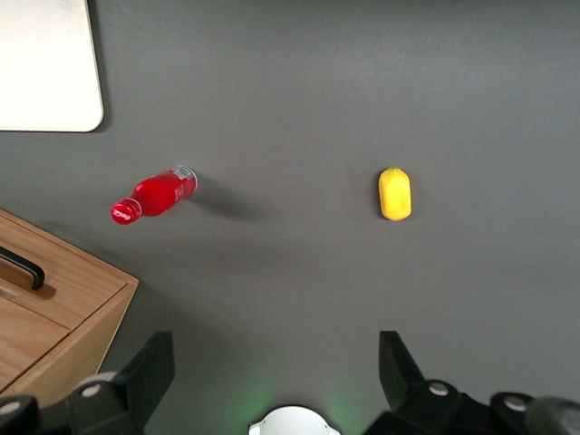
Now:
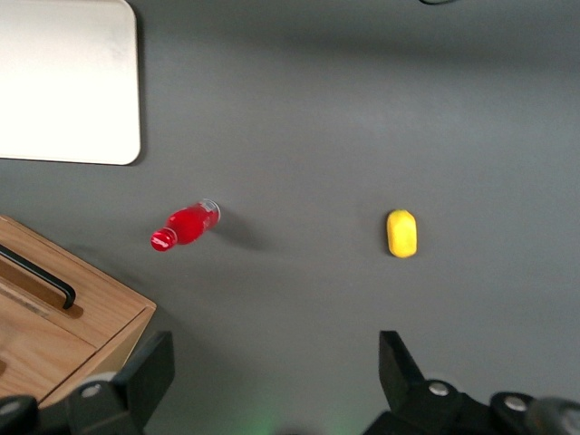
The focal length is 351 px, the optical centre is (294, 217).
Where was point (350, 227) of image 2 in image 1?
[338, 189]
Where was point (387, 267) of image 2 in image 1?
[380, 232]
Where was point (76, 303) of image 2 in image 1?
[47, 283]
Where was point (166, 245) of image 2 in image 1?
[128, 217]
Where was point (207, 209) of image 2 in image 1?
[181, 177]
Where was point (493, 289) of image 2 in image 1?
[495, 250]
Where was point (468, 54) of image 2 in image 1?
out of view
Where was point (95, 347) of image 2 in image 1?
[68, 329]
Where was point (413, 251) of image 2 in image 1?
[407, 213]
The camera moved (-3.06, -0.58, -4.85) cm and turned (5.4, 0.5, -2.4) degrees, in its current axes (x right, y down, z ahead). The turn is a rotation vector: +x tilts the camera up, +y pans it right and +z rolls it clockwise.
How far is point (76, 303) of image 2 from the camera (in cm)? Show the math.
In image 1: (47, 283)
Lens distortion: small
With the camera's turn undone = (47, 283) rotated by (-5.4, -0.5, 2.4) degrees = (34, 308)
Parallax in x = 34 − 76 = -42 px
Pixels from centre = 34 − 294 = -260 px
Depth = (focal length × move right − pixels from centre × move ahead) ÷ parallax = (351 × (-3.06) − (-260) × (-4.85)) ÷ (-42) = (-1074.06 − 1261) ÷ (-42) = -2335.06 ÷ (-42) = 55.6 cm
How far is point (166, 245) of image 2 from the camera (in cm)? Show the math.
In image 1: (128, 217)
Lens distortion: small
With the camera's turn undone = (128, 217) rotated by (-5.4, -0.5, 2.4) degrees = (123, 243)
Parallax in x = 123 − 166 = -43 px
Pixels from centre = 123 − 294 = -171 px
Depth = (focal length × move right − pixels from centre × move ahead) ÷ parallax = (351 × (-3.06) − (-171) × (-4.85)) ÷ (-43) = (-1074.06 − 829.35) ÷ (-43) = -1903.41 ÷ (-43) = 44.3 cm
